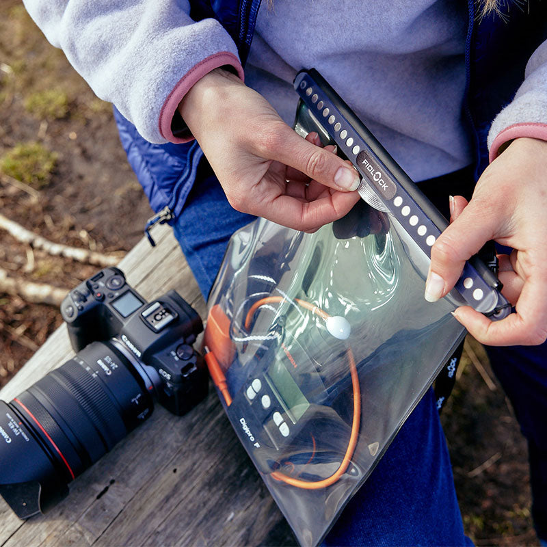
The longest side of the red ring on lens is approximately 0.078 m.
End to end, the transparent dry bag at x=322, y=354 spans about 0.256 m.
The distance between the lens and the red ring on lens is 0.611 m.
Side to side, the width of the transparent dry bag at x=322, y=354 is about 0.179 m.
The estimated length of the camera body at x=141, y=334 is 0.138 m.
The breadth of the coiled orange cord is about 0.103 m.
